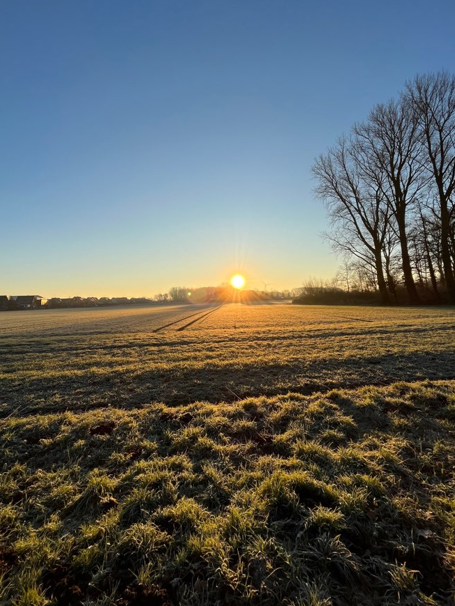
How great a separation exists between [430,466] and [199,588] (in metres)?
2.71

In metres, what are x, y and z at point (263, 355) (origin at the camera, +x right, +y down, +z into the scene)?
(1.10, 1.62, 9.11)

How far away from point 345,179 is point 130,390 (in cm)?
3914

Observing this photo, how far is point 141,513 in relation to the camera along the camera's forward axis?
2634 mm

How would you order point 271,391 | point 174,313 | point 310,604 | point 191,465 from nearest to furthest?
point 310,604 < point 191,465 < point 271,391 < point 174,313

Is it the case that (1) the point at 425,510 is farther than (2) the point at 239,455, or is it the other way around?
(2) the point at 239,455

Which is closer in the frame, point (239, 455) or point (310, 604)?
point (310, 604)

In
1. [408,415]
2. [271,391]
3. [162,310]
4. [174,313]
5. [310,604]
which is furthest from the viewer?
[162,310]

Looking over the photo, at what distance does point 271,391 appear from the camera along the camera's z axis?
5886 mm

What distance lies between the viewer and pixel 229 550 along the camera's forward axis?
225 cm

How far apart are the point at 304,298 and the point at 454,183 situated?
38159mm

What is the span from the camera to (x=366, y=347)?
9.64m

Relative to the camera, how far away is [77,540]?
232 cm

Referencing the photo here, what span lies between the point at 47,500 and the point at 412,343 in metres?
10.7

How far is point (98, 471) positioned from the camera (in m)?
3.22

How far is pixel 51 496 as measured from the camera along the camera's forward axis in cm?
283

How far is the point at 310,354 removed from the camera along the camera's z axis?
884 centimetres

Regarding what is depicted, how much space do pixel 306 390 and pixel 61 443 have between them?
170 inches

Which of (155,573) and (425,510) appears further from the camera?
(425,510)

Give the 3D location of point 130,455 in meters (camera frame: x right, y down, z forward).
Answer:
(-1.20, 1.86, 3.58)

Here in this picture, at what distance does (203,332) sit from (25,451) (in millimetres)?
11845

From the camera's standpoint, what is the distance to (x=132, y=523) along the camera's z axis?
254 centimetres

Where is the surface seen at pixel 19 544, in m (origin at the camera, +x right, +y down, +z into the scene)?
(-1.60, 1.85, 2.24)
